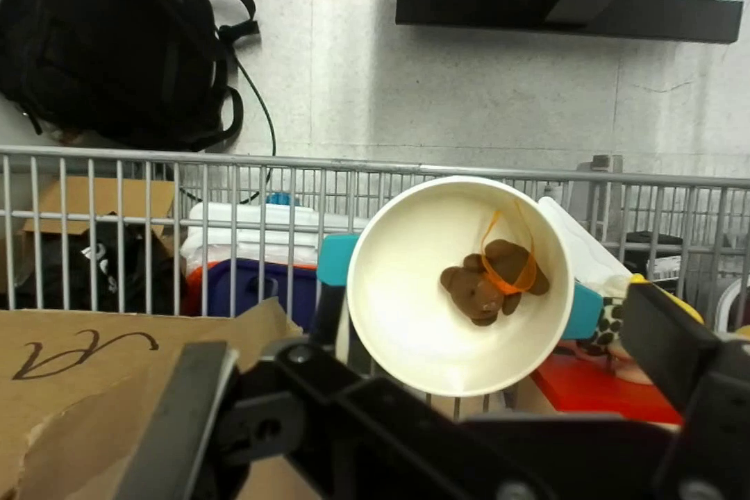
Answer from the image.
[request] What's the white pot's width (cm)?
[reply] 12.5 centimeters.
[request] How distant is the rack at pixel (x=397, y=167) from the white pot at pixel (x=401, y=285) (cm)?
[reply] 7.6 centimeters.
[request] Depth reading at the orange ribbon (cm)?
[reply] 30.8 centimeters.
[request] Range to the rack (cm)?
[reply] 32.9 centimeters.
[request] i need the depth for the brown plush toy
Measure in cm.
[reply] 30.7 centimeters.
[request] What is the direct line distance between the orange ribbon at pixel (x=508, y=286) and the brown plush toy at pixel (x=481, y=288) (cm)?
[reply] 1.7 centimeters.
